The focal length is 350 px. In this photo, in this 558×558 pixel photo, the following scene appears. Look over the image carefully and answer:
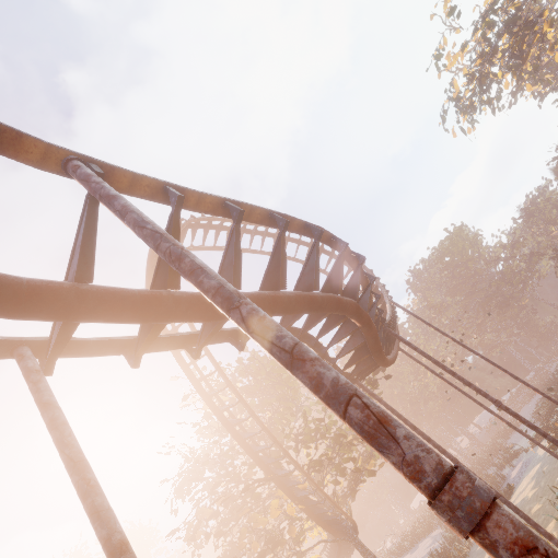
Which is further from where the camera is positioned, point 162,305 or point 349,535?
point 349,535

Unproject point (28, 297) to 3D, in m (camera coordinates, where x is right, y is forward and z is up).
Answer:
(-1.98, 2.90, -0.16)

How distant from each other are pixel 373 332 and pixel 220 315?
5.01m

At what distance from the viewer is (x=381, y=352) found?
928 cm

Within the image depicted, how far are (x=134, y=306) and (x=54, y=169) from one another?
146cm

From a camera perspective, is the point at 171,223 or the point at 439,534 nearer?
the point at 171,223

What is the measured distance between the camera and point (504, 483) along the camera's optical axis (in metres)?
30.1

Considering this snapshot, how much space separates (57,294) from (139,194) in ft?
4.82

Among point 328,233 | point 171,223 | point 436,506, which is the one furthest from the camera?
point 328,233

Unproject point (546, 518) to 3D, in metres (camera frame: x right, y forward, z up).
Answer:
(13.55, 16.17, -12.12)

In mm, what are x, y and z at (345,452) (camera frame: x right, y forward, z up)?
(4241, 21314, -11084)

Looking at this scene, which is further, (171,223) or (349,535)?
(349,535)

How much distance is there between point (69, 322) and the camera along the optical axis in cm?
344

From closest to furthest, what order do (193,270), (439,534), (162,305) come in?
(193,270)
(162,305)
(439,534)

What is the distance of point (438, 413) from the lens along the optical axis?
60.6 m

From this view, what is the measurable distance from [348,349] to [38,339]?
21.7ft

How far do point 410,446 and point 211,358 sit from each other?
1557 centimetres

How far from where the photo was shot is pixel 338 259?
677 cm

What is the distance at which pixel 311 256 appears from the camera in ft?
19.7

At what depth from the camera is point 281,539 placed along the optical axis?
56.3ft

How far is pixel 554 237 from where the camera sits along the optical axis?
62.5 m

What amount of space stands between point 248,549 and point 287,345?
20.4 meters

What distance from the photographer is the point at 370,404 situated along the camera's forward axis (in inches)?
56.3
